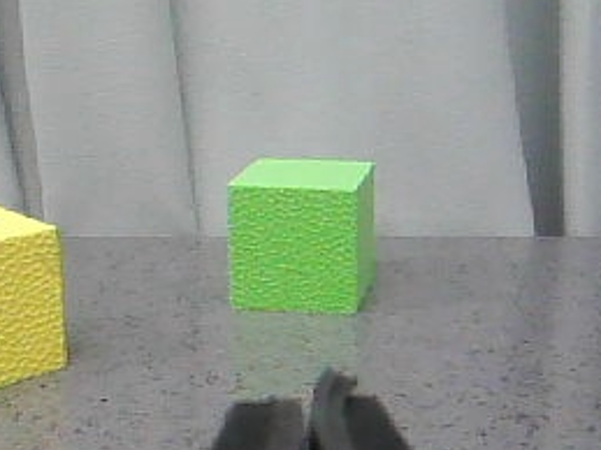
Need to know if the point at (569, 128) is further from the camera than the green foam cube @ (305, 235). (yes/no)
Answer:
Yes.
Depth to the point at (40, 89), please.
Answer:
Approximately 632 mm.
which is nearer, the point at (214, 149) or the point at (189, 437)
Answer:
The point at (189, 437).
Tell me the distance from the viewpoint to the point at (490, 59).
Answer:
Approximately 640 mm.
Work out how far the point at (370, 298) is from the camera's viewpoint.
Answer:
Approximately 548 mm.
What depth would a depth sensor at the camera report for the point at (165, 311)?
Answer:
Approximately 533 mm.
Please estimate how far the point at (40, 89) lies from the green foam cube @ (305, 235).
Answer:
Approximately 202 mm.
